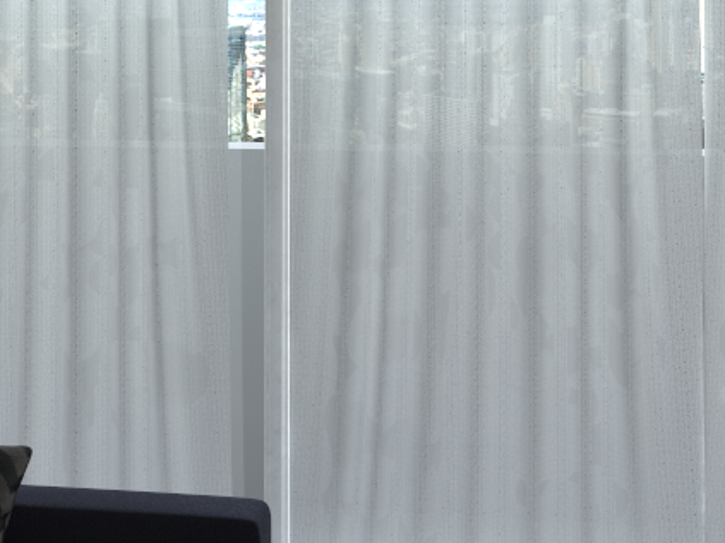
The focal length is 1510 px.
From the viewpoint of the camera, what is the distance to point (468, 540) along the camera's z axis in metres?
4.35

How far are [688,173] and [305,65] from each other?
107 cm

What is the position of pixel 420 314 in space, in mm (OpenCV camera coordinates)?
(157, 112, 4266)

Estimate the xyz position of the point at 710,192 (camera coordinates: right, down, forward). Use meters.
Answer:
(0.92, -0.22, 4.16)

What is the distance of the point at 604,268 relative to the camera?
424cm

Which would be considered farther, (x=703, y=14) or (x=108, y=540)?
(x=703, y=14)

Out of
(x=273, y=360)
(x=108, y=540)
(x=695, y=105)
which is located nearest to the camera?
(x=108, y=540)

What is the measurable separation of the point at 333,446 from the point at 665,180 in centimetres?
116

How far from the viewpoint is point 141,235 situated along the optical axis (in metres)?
4.39

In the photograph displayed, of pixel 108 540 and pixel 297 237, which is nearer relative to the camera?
pixel 108 540

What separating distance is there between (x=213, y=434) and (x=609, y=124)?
1.42 meters

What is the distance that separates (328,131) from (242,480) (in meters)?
1.07

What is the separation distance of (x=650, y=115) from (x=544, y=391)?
799 mm

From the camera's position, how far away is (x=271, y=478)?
452 centimetres

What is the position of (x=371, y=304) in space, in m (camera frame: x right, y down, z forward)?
(0.02, 0.09, 4.32)

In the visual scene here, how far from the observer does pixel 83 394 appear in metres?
4.43

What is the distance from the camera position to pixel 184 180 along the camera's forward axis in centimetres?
434

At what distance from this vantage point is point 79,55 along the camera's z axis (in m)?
4.26

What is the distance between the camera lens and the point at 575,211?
4.20 m

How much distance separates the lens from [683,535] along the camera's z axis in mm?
4313

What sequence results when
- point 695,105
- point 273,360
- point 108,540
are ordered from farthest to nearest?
point 273,360 > point 695,105 > point 108,540

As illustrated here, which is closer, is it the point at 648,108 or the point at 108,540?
the point at 108,540

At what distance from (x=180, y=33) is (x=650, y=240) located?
141 centimetres
